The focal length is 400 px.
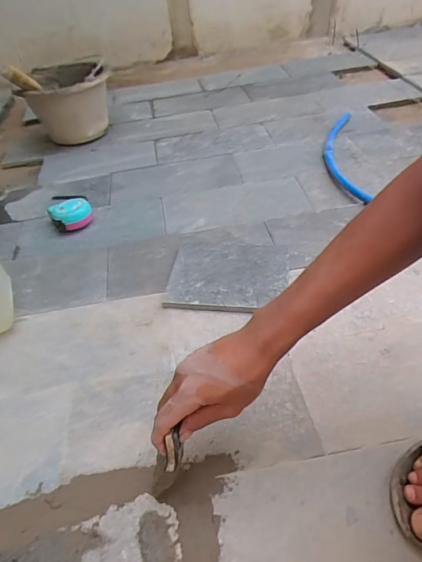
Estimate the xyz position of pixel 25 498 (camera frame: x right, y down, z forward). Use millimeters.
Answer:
(-207, 243, 450)

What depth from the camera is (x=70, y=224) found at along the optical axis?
2.632 ft

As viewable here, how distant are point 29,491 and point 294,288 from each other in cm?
37.3

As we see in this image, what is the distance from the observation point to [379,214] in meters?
0.352

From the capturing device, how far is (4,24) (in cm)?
145.5

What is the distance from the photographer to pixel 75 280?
70.2 cm

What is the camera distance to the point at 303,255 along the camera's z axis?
0.689m

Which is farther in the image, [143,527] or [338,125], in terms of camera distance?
[338,125]

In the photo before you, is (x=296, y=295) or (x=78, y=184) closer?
(x=296, y=295)

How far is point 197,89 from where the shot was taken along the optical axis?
1331 mm

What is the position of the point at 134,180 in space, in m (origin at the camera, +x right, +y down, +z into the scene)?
(-0.179, -0.235, 0.945)

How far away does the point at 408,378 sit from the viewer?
517 mm

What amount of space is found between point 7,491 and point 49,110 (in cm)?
90.9

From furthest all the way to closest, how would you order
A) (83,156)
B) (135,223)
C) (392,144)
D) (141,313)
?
(83,156) > (392,144) > (135,223) > (141,313)

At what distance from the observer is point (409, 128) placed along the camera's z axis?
1.014m

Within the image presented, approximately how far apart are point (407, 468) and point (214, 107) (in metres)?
1.085

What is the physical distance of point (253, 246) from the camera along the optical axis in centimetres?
70.9

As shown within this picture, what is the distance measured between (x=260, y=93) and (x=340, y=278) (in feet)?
3.484

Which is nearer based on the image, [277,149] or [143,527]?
[143,527]

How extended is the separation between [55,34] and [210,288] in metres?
1.365

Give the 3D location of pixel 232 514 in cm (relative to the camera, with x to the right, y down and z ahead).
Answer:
(2.3, 24.5, 42.3)

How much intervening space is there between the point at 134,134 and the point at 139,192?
324mm

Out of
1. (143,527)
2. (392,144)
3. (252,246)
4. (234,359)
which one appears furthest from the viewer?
(392,144)
